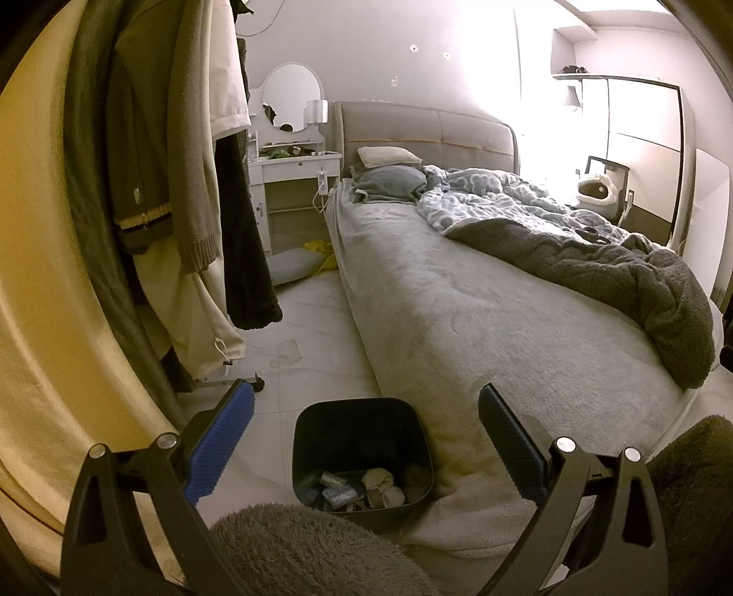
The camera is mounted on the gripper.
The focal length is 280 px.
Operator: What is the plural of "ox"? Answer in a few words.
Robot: The plural is "oxen".
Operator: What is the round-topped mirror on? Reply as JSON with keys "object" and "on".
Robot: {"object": "mirror", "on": "white dressing table"}
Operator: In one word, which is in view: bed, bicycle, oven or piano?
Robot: Bed
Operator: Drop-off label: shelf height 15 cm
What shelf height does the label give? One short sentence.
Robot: The label gives a shelf height of 15 cm.
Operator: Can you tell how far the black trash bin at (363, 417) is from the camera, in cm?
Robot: approximately 51.4 cm
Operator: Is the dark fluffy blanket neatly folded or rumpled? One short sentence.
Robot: The dark fluffy blanket is rumpled.
